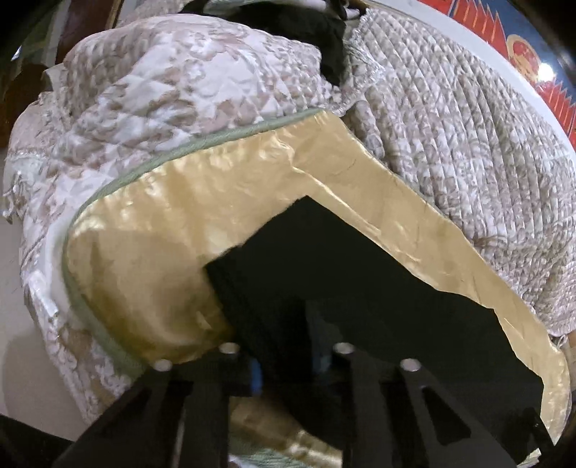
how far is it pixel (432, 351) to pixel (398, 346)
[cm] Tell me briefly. Pixel (432, 351) and pixel (398, 346) are 4.6 cm apart.
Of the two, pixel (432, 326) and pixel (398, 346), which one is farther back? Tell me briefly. When pixel (432, 326) and pixel (398, 346) are compared by camera distance, the farther is pixel (432, 326).
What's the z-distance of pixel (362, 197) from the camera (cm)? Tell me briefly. The depth of pixel (362, 197) is 27.0 cm.
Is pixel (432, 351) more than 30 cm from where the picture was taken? No.
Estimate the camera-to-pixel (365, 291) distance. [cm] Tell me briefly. From the viewpoint of this photo, pixel (365, 291) is 15.8 cm away.
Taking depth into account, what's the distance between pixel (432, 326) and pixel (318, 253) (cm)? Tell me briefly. distance from pixel (432, 326) to pixel (318, 253) is roughly 12.9 cm
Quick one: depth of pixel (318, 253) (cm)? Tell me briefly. From where the picture was taken, pixel (318, 253) is about 16.5 cm away.
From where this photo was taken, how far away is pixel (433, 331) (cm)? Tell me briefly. The depth of pixel (433, 331) is 15.6 cm.
